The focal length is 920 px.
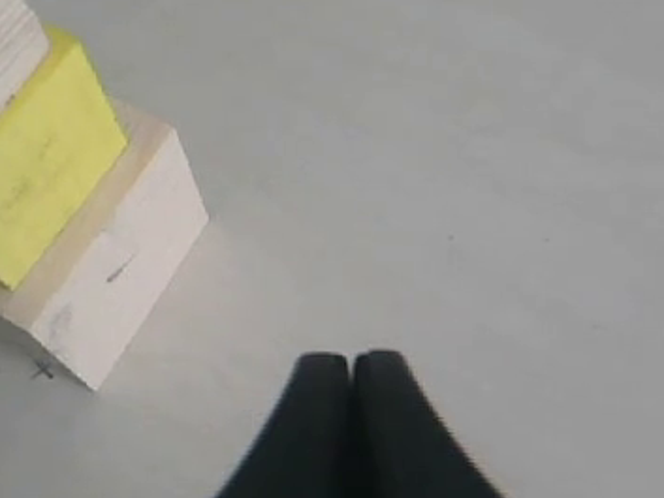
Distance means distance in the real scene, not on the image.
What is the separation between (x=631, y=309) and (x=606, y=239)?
29mm

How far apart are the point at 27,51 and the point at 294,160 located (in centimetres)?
16.3

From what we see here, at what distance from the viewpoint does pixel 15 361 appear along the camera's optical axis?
364 mm

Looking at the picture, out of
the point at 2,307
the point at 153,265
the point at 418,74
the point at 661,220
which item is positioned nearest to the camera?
the point at 2,307

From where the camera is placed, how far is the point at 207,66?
0.408 m

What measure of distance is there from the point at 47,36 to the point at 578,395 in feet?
0.734

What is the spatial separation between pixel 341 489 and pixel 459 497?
1.4 centimetres

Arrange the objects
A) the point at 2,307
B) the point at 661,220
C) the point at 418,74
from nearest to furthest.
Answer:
the point at 2,307
the point at 661,220
the point at 418,74

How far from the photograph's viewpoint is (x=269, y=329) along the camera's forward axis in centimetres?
36.3

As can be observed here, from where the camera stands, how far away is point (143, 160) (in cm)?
30.2

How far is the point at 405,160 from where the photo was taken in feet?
1.265

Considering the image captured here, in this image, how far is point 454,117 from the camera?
0.391 metres

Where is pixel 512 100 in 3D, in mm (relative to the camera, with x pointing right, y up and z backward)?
(77, 64, -393)

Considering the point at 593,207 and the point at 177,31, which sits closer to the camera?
the point at 593,207

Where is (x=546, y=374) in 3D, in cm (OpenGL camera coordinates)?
(8.0, -4.6, -35.0)

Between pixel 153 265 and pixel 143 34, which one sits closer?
pixel 153 265

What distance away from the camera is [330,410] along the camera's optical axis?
0.332 ft

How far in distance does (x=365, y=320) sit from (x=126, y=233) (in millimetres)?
101

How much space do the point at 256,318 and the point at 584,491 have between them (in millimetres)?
134

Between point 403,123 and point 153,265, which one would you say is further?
point 403,123

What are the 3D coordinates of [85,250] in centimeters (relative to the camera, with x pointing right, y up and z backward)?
(-7.7, 0.0, -29.2)

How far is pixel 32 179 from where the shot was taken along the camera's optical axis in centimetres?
26.4

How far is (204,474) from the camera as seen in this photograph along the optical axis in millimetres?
345
